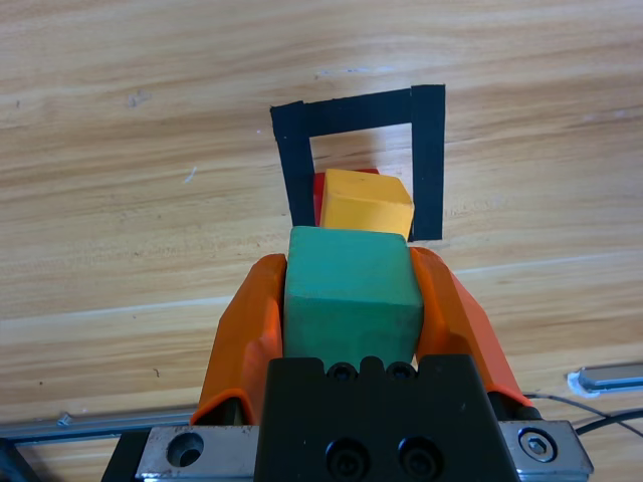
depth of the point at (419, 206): 0.26 metres
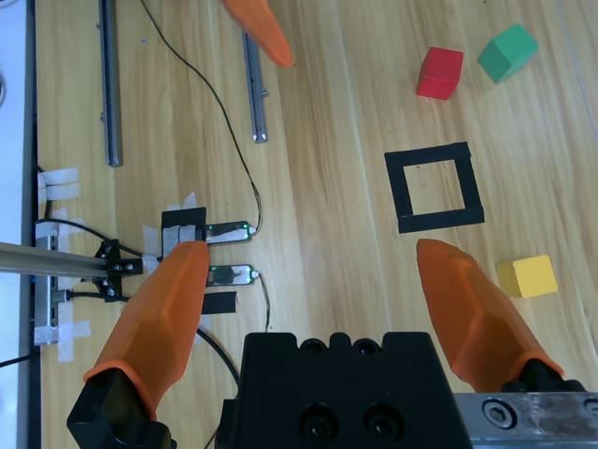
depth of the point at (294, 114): 0.47 metres
